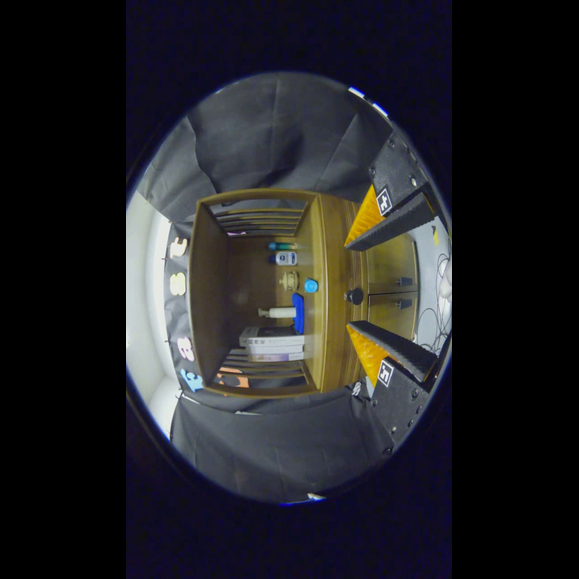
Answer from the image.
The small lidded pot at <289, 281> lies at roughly 60cm from the camera.
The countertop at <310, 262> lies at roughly 43cm from the camera.
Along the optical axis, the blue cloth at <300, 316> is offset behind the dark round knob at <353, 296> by 22cm.
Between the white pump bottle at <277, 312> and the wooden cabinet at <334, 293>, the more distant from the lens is the white pump bottle.
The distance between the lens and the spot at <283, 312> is 62cm.
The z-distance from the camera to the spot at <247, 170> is 61cm.
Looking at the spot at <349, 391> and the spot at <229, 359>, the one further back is the spot at <349, 391>.
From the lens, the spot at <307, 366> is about 46cm away.
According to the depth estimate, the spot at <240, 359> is 51cm from the camera.
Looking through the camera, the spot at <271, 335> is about 52cm away.
